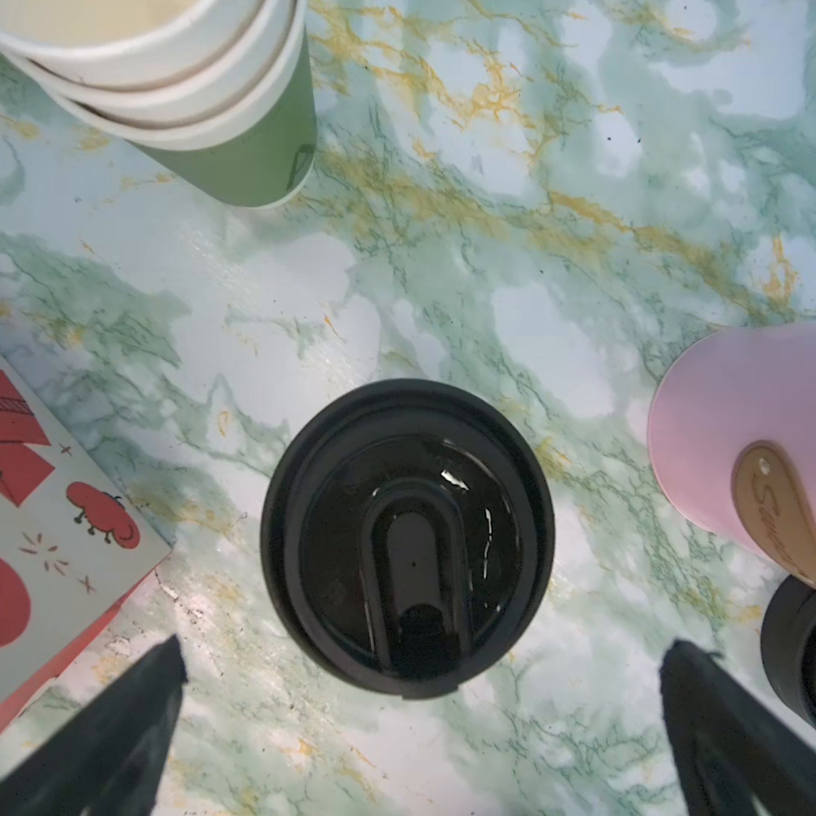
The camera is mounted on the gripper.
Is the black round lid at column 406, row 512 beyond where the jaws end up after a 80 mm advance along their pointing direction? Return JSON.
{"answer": false}
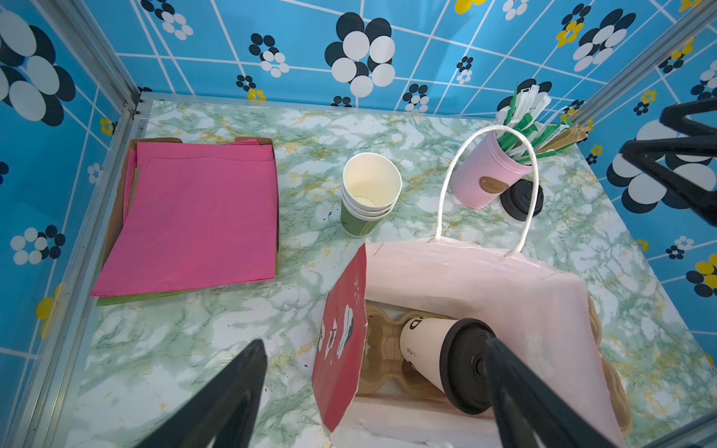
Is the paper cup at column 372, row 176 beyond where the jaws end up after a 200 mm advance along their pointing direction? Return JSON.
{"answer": true}
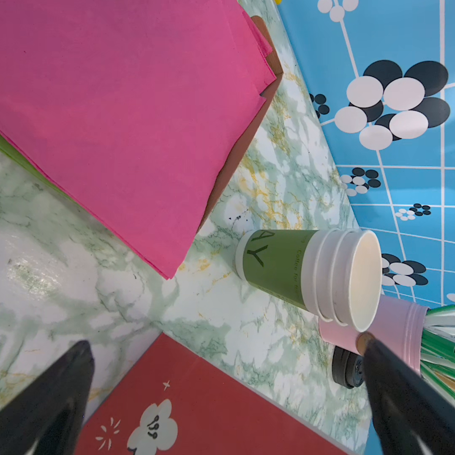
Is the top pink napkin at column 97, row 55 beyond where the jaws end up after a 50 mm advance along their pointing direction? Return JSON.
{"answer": true}
